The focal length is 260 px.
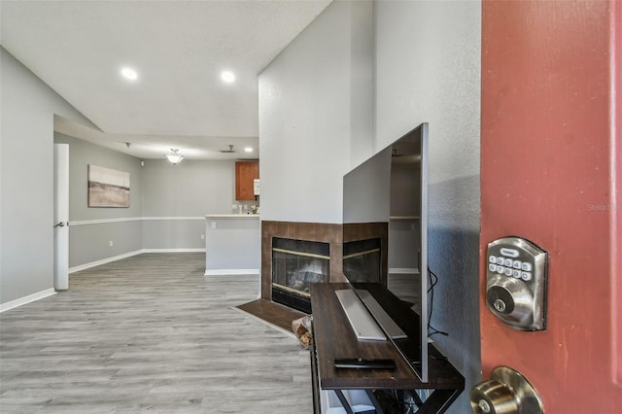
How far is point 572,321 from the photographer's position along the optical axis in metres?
0.28

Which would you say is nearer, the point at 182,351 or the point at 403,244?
the point at 403,244

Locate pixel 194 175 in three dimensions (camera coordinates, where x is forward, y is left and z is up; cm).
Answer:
(662, 297, 81)

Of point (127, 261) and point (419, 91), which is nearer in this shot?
point (419, 91)

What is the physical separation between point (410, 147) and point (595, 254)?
1.83 ft

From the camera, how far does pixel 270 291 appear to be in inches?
118

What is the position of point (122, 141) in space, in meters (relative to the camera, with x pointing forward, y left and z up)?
(4.77, 3.46, 1.21)

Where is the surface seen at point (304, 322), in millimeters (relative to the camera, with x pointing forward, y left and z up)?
(2186, 53, -971)

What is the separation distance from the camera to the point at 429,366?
825 millimetres

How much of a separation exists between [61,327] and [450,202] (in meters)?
3.46

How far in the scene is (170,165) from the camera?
6.57m

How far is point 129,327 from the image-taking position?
8.16ft

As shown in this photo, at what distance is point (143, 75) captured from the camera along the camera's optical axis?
3166 mm

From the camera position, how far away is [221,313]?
110 inches

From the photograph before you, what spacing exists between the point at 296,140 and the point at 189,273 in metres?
3.27

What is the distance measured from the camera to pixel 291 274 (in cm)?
284

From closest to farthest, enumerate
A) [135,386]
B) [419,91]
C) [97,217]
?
1. [419,91]
2. [135,386]
3. [97,217]

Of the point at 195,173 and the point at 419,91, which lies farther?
the point at 195,173

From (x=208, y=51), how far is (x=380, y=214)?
2.82 metres

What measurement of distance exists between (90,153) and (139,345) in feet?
14.9

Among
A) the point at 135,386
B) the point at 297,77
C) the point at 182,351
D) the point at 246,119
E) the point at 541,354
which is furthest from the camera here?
the point at 246,119

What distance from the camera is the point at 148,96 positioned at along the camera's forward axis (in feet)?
11.6

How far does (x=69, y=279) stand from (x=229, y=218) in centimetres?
263
